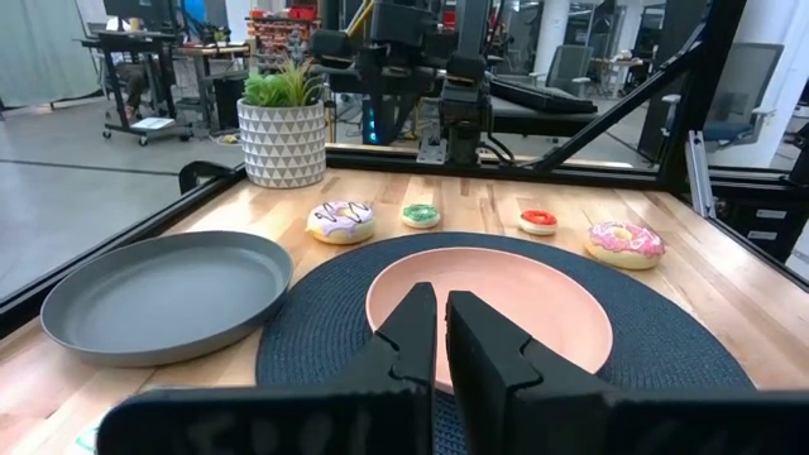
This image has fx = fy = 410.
[request] Locate the donut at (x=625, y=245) relative to the gripper fingertips. Express the answer as x, y, z in mm on the camera axes x forward, y right, z up.
[reply] [370, 245, 2]
